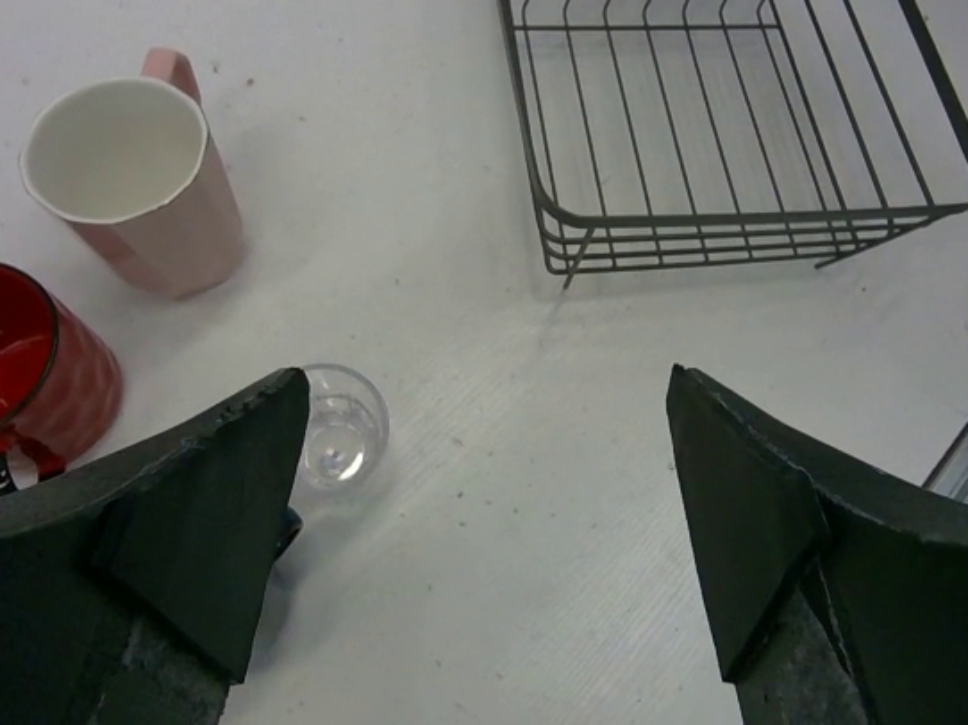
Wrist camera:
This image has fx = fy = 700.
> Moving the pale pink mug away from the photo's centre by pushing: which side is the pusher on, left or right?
right
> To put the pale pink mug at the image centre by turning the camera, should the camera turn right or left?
left
